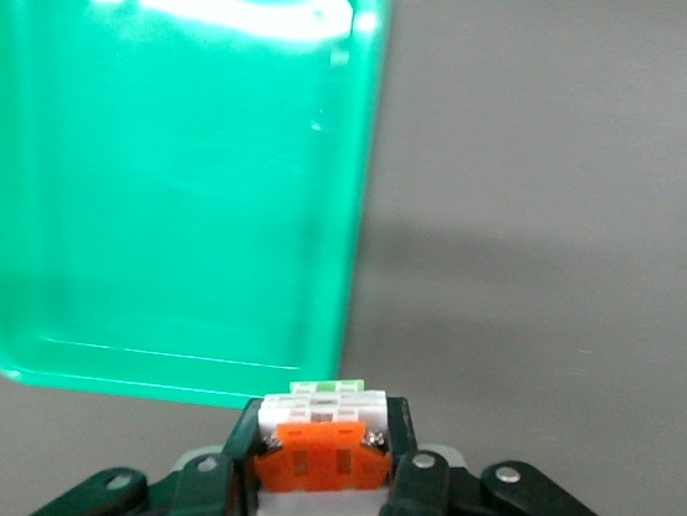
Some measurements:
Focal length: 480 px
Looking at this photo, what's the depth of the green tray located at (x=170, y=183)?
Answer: 14.0 inches.
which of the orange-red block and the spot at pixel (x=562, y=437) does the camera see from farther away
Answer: The spot at pixel (x=562, y=437).
